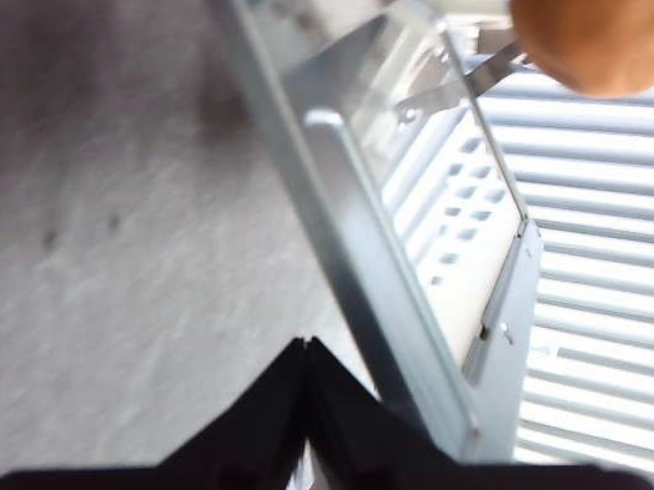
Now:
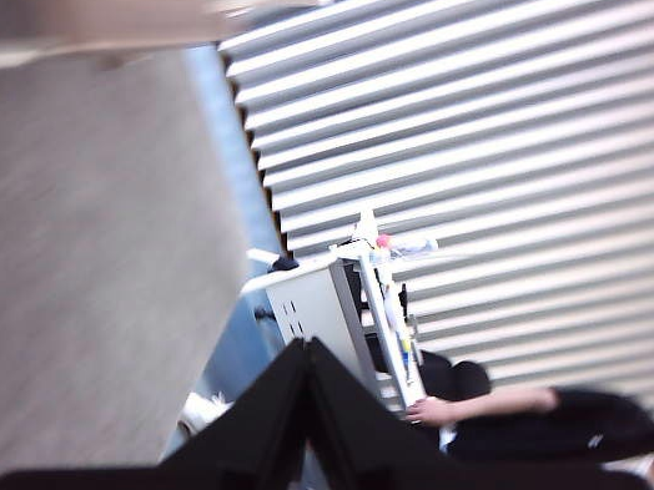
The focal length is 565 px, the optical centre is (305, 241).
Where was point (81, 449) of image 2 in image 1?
hidden
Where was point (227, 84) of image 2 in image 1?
hidden
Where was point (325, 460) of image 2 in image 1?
on the gripper
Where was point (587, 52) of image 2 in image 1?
out of view
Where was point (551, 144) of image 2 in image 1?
out of view
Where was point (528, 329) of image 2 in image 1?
hidden
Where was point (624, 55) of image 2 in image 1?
out of view
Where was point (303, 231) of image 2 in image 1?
hidden
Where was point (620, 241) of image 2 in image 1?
out of view
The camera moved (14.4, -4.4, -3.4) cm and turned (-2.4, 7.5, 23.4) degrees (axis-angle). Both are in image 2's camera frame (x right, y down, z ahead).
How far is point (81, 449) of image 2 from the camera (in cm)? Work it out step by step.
Same point in image 1: hidden, so can't triangulate
Estimated depth ≈ 41.6 cm
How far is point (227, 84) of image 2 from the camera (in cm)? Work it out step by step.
Same point in image 1: hidden, so can't triangulate
Estimated depth ≈ 255.5 cm
